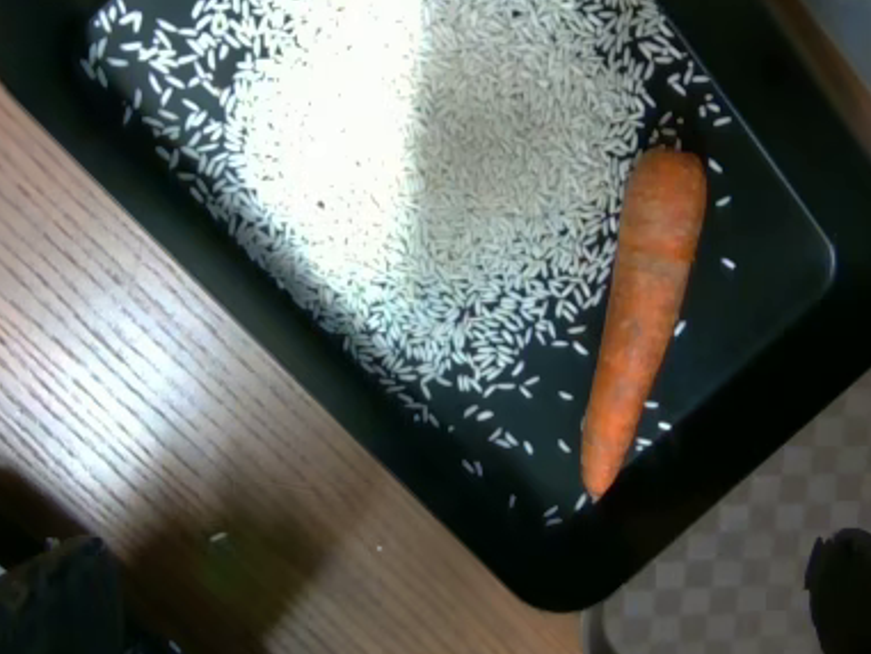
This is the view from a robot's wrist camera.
(1) Does a leftward translation of the gripper move it toward the black tray located at (798, 318)? (Y/N)
Solution: N
(2) which way does the black tray located at (798, 318) move in the image to get to the carrot, up or down?
Solution: up
(3) Horizontal direction for moving the carrot to the black tray located at (798, 318)? (left/right)
Solution: right
